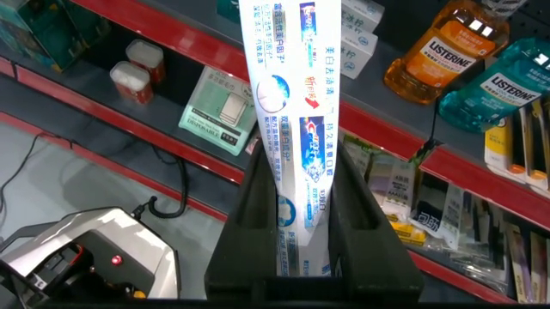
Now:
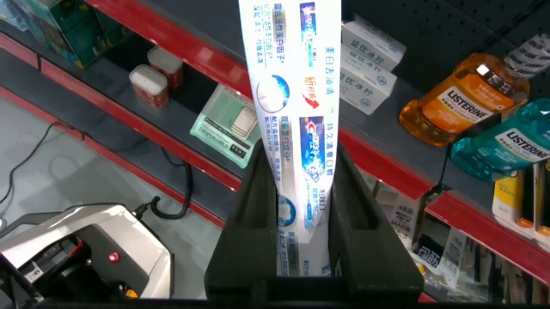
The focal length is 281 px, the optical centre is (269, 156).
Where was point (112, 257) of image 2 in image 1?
[115, 260]
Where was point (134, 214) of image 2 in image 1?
[132, 215]
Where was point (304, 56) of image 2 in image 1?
moved
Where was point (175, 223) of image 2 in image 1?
[175, 221]
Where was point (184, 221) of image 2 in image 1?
[183, 218]
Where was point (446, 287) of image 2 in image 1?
[448, 251]
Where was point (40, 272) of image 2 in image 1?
[44, 283]
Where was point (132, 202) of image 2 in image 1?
[129, 204]
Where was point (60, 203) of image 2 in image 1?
[56, 213]
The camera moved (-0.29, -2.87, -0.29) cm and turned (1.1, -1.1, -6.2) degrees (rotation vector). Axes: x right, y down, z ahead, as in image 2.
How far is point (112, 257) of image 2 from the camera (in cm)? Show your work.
In image 1: (115, 260)
Lens distortion: small
Corrected for the turn = (115, 260) rotated by (-1.1, 1.1, 6.2) degrees = (110, 248)
Shift in y = 248 - 257 = -9 px, too small to triangulate
Depth ≈ 89.5 cm
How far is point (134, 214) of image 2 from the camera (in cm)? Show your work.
In image 1: (132, 215)
Lens distortion: small
Corrected for the turn = (132, 215) rotated by (-1.1, 1.1, 6.2) degrees = (132, 205)
Shift in y = 205 - 214 = -9 px, too small to triangulate
Depth ≈ 92.9 cm
